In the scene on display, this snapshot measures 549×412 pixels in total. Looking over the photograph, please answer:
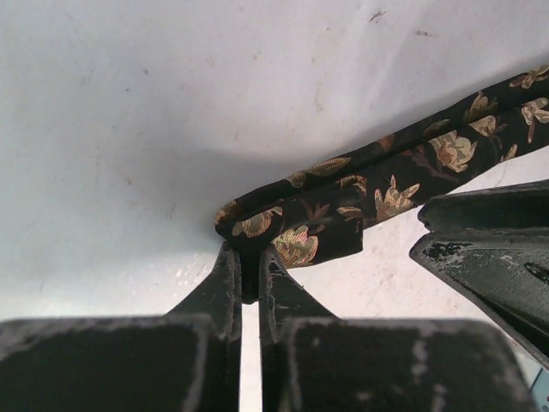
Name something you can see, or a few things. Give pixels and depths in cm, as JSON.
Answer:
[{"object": "fabric", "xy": [375, 184], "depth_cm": 17.6}]

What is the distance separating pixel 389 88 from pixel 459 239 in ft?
0.270

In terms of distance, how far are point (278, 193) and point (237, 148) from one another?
0.027m

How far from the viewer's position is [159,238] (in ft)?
0.450

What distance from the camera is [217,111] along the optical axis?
0.132 meters

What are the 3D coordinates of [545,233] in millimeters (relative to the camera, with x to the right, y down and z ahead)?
(83, 9, 116)

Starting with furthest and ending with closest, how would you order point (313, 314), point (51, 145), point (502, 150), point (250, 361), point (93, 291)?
point (502, 150), point (250, 361), point (93, 291), point (51, 145), point (313, 314)

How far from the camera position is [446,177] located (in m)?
0.197

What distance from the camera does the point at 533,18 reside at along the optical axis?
216 mm

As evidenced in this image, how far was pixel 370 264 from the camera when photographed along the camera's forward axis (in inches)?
8.52

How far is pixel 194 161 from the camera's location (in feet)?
0.440

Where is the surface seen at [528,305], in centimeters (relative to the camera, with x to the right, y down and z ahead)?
(8.5, 3.4, 12.6)

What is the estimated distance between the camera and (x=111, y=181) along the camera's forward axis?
0.396ft

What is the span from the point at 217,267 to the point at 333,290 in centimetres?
10.9

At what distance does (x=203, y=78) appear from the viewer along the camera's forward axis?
4.93 inches

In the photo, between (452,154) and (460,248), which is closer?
(460,248)

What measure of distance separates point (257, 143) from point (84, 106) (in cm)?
6.3

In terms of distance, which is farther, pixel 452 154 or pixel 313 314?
pixel 452 154
